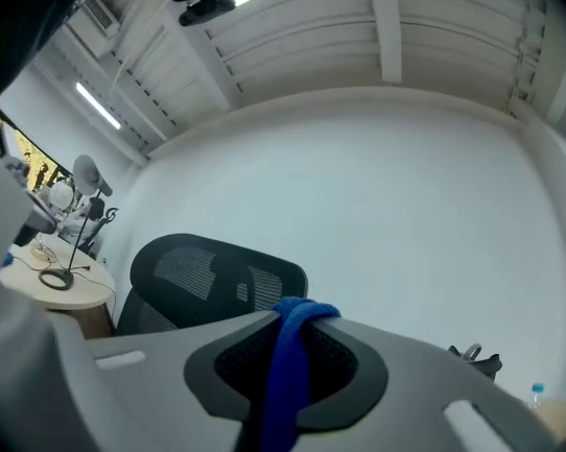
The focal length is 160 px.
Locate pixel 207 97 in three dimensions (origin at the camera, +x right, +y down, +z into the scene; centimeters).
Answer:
(-105.3, -177.2, 173.3)

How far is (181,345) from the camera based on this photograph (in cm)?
5.3

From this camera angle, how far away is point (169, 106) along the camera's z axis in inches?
76.56

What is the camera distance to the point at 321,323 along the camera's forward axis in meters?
0.080

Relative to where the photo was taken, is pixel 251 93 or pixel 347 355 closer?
pixel 347 355

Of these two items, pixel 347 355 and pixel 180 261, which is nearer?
pixel 347 355

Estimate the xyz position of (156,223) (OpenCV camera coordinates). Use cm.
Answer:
(-123.5, -3.0, 131.4)

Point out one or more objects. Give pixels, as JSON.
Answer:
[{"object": "blue cloth", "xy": [285, 386]}]

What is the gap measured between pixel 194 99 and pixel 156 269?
8.801 ft

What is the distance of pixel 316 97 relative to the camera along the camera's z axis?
1167 millimetres

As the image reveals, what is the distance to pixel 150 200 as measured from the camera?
1.617m

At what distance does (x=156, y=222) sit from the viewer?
1323 millimetres

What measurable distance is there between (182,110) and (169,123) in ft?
1.550

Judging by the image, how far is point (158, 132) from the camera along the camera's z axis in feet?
7.045

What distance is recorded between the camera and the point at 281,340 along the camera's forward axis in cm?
8.4

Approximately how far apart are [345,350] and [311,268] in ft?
1.865

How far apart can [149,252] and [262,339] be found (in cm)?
28.8
